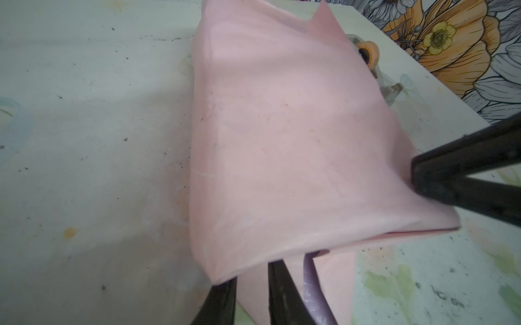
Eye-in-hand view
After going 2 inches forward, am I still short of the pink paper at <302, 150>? no
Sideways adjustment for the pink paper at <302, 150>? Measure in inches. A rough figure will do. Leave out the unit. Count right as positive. 1
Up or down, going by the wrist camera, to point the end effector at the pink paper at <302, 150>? up
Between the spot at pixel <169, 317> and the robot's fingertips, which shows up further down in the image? the spot at pixel <169, 317>
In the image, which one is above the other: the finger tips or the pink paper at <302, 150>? the pink paper at <302, 150>
